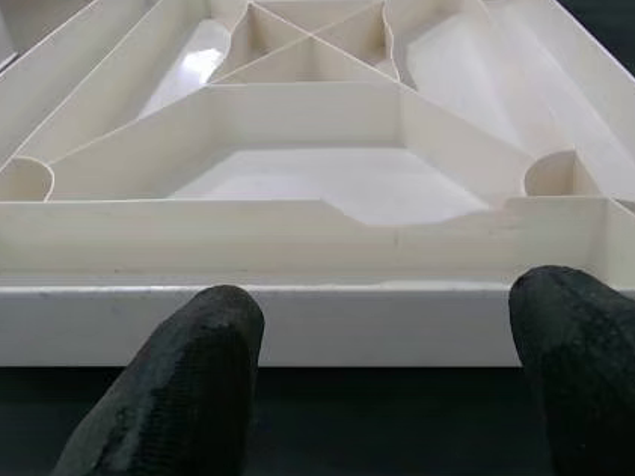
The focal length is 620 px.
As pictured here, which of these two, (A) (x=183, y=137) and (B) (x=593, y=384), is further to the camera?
(A) (x=183, y=137)

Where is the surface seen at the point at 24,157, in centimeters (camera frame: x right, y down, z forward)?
(-10.0, -2.8, 21.4)

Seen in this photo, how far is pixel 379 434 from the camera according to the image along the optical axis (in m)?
0.158

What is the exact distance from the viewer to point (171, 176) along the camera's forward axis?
0.251 meters

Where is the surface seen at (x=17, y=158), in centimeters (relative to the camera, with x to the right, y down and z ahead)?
(-10.1, -2.7, 21.2)

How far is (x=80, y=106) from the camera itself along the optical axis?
0.268 m

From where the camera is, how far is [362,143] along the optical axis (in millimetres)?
270

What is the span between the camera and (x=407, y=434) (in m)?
0.157

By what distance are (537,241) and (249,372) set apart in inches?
4.73

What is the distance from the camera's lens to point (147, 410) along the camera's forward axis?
0.067 m

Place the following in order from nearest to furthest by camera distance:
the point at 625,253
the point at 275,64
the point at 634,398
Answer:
1. the point at 634,398
2. the point at 625,253
3. the point at 275,64

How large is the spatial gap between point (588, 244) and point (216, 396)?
0.141 metres

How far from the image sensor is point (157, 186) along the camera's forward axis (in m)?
0.246

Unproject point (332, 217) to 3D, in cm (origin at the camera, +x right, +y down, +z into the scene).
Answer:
(0.5, -0.6, 17.7)

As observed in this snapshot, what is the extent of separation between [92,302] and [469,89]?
23.3 centimetres

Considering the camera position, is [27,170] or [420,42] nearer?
[27,170]

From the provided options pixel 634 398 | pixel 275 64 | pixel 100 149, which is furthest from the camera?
pixel 275 64

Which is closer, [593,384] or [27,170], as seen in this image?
[593,384]

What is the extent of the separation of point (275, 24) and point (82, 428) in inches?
12.28

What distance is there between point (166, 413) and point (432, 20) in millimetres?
403

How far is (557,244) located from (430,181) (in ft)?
0.246

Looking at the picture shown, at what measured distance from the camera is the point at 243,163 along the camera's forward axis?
0.260m

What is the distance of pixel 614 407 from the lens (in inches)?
2.56
